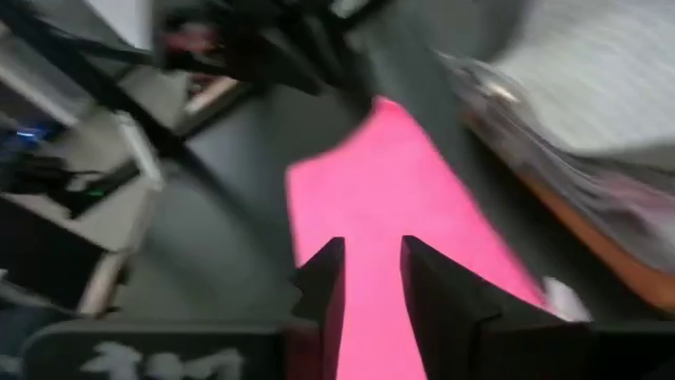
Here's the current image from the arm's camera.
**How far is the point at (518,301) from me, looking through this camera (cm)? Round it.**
6 cm

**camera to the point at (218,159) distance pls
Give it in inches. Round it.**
20 in

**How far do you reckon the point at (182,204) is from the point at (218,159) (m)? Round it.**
0.08 m

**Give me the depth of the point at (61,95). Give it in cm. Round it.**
448 cm

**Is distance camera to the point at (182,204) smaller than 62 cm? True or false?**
true

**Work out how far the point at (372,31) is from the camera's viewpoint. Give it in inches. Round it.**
20 in

